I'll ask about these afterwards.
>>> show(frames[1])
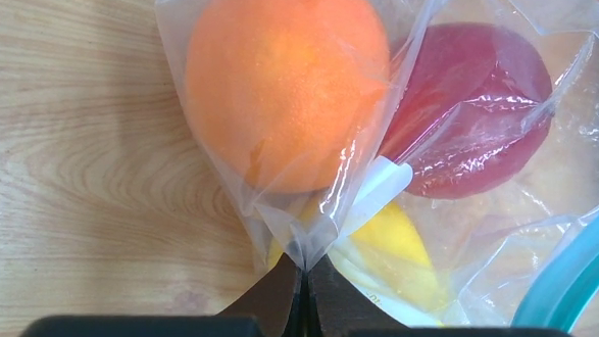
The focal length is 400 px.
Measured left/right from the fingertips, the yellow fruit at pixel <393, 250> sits 3.8 cm to the right.
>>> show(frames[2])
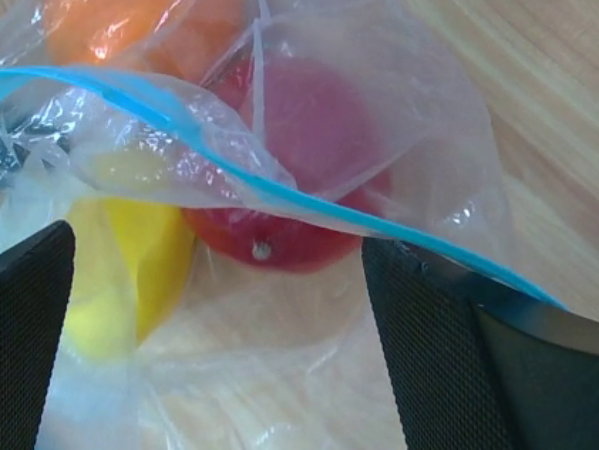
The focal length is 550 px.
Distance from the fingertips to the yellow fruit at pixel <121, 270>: 6.2 cm.
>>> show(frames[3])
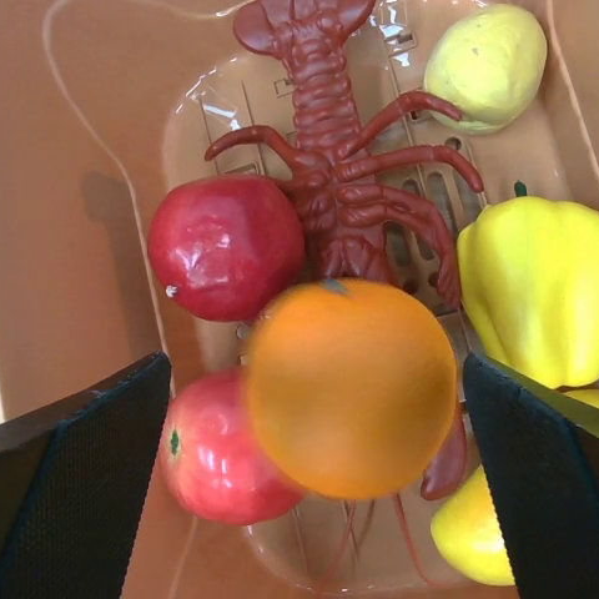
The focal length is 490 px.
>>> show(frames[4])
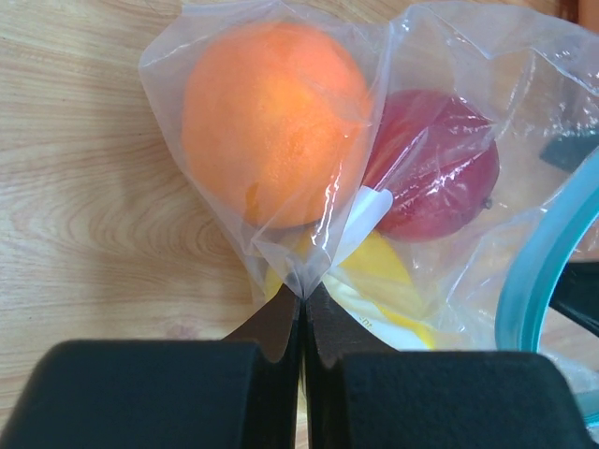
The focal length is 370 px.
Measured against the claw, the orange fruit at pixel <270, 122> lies left.
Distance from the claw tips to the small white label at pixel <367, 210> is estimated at 3.8 cm.
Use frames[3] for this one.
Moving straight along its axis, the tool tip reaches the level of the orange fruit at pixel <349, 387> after 0.8 cm.
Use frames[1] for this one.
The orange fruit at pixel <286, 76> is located 6.2 cm from the end effector's fingertips.
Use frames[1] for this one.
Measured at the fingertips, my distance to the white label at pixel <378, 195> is 3.3 cm.
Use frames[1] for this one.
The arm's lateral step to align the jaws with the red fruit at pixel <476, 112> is 7.2 cm to the right.
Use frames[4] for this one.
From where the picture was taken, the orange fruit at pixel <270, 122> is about 12.0 cm away.
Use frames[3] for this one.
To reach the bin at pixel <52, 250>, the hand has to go left.
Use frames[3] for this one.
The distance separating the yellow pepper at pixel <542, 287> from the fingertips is 11.7 cm.
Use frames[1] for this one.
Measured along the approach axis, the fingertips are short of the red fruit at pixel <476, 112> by 5.3 cm.
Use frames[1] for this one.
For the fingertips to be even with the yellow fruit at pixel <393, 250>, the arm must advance 1.1 cm.
